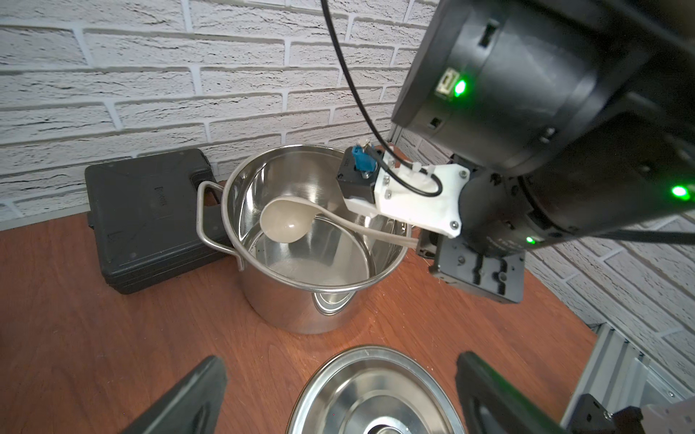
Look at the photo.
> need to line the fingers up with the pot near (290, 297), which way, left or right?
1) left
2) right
1
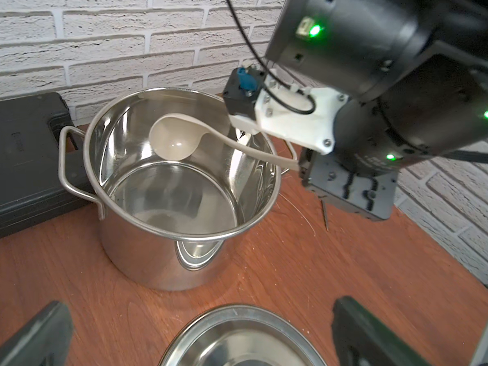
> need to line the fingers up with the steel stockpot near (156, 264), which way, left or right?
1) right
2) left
2
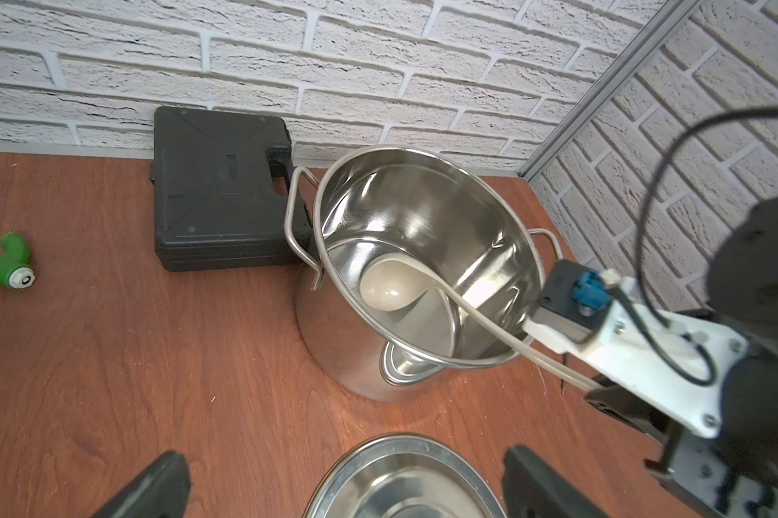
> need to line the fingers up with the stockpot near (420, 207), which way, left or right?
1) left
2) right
2
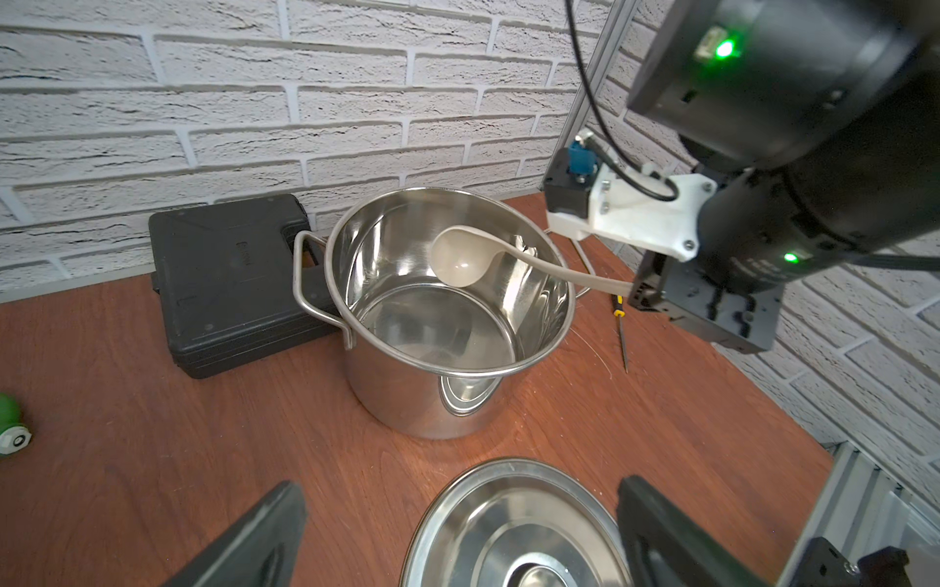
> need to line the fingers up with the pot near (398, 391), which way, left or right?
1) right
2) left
2
